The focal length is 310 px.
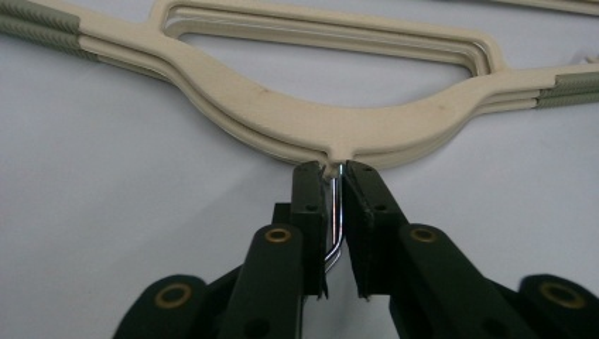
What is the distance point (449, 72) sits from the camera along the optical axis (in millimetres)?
153

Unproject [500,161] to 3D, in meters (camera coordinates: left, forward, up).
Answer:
(-0.089, 0.136, 0.004)

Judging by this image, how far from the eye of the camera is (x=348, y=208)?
3.49 inches

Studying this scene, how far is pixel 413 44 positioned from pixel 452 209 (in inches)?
3.20

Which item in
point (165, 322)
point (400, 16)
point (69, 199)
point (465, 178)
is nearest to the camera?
point (165, 322)

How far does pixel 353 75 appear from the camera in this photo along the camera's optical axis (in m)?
0.145

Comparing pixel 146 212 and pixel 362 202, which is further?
pixel 146 212

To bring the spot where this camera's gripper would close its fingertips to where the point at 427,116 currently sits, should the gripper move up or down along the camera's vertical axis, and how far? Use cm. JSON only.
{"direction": "up", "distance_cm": 2.6}

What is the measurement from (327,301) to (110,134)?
10.1 cm

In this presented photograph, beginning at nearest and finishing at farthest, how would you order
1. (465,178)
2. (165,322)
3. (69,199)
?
(165,322)
(69,199)
(465,178)

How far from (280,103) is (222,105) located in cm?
1.9

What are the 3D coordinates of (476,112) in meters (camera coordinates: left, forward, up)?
(-0.081, 0.140, 0.026)

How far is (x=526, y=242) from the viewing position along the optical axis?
121 millimetres

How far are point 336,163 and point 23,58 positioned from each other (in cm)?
13.5

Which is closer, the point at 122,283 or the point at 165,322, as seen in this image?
the point at 165,322

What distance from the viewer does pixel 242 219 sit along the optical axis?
0.363 feet

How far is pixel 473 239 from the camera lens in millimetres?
119

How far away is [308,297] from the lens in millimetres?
103

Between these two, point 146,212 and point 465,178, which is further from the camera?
point 465,178

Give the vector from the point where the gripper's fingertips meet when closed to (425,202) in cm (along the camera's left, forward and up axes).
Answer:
(-4.1, 0.9, -0.6)

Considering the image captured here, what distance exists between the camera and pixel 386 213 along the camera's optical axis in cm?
7.1

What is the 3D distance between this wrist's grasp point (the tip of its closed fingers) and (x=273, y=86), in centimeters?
5.4

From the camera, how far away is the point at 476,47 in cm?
14.9

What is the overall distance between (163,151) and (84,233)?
38 mm

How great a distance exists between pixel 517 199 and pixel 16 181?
0.630ft

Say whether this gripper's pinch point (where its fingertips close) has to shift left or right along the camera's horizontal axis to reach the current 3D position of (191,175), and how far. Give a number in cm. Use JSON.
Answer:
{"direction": "left", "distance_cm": 5.0}

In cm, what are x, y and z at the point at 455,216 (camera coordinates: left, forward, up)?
(-6.2, 12.2, -1.9)
